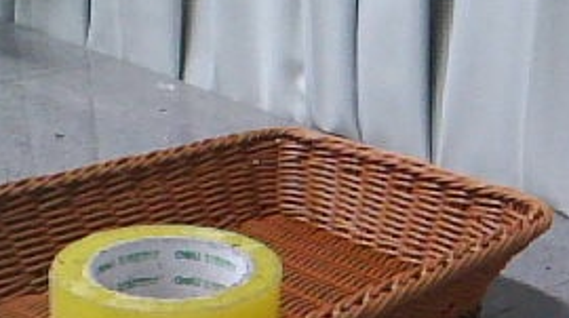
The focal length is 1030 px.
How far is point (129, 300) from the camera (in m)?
0.458
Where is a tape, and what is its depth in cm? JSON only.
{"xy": [152, 302], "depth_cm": 45.8}
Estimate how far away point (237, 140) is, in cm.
69.9
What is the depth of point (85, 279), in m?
0.477
